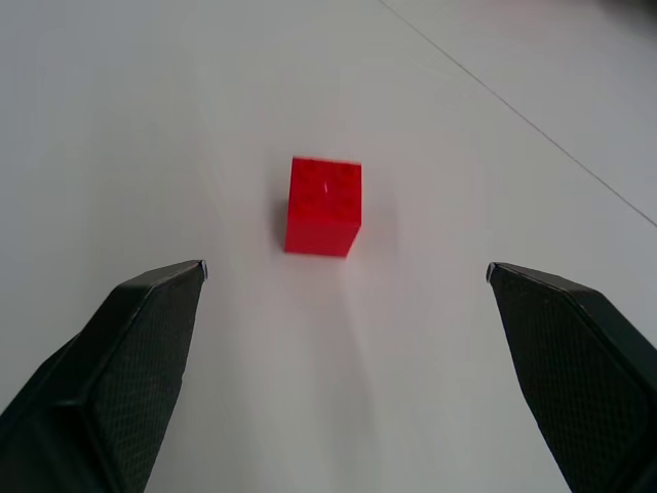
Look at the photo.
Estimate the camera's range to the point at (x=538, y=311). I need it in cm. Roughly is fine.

It's roughly 8 cm from the lens.

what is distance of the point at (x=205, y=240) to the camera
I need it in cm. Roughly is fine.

The point at (x=205, y=240) sits about 19 cm away.

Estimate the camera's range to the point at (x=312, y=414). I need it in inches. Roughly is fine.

Its depth is about 6 in.

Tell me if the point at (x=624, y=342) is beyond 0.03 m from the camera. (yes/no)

yes

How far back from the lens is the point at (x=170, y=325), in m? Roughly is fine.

Maybe 0.08 m.

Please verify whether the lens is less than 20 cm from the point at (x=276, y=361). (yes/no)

yes

